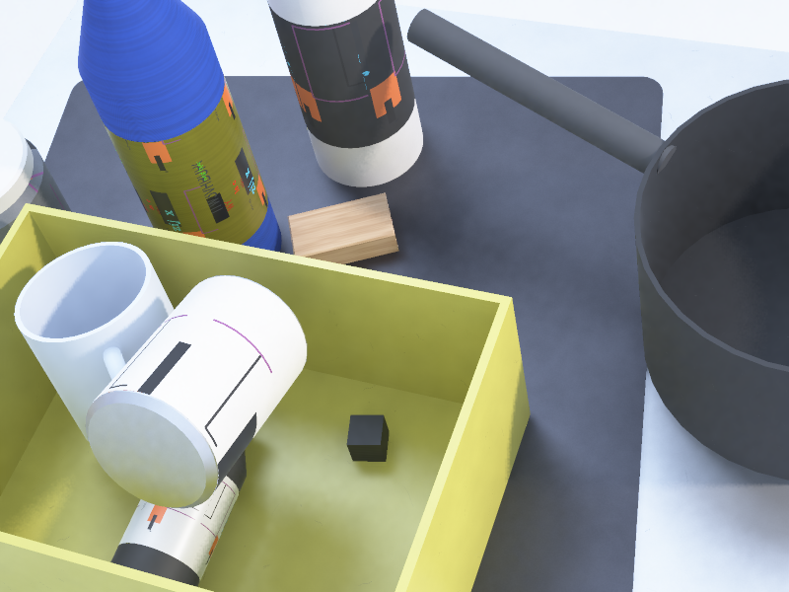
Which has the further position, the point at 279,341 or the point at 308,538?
the point at 308,538

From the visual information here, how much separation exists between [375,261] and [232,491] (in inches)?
7.69

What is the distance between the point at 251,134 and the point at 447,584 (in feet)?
1.33

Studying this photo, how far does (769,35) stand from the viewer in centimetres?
205.7

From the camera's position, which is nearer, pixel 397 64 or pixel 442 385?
pixel 442 385

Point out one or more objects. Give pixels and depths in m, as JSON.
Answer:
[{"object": "can", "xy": [197, 392], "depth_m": 0.678}]

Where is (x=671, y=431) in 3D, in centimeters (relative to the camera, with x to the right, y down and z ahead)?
(16.0, 7.8, 81.1)

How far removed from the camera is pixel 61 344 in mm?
750

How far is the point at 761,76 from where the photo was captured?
3.138ft

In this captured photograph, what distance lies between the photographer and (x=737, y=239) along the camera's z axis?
2.869ft

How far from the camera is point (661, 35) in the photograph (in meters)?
2.09

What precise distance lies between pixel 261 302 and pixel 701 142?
274mm

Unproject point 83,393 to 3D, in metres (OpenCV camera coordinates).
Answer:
(-0.172, 0.054, 0.776)

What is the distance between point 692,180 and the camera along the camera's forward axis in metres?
0.83

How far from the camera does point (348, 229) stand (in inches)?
35.81

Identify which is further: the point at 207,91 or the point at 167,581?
the point at 207,91

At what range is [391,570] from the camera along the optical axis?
2.570ft

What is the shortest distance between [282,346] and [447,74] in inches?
13.58
